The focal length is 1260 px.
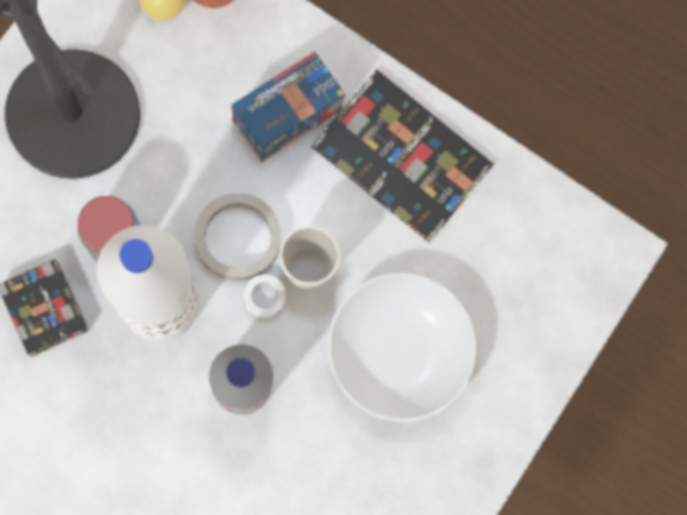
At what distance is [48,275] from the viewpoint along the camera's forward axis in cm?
143.1

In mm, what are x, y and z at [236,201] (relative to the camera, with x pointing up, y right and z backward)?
(65, -124, -1467)

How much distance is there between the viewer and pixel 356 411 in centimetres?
145.6

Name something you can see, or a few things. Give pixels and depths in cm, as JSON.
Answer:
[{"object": "cup", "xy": [310, 256], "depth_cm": 148.1}, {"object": "book", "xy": [402, 155], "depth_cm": 150.6}]

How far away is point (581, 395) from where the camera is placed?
2241 mm

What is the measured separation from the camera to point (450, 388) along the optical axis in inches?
56.70

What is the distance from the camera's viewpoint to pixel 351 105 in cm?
151.3

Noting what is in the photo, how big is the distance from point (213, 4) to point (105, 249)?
1.387 ft

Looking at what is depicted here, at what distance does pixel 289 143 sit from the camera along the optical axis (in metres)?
1.501

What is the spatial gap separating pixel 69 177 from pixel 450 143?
0.450 metres

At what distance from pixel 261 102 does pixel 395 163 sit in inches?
7.04

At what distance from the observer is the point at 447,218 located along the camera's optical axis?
149.5 centimetres

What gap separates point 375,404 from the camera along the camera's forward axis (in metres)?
1.436

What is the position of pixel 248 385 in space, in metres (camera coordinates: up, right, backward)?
(-0.132, -0.098, -1.304)

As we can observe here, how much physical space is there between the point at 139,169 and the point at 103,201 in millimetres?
121
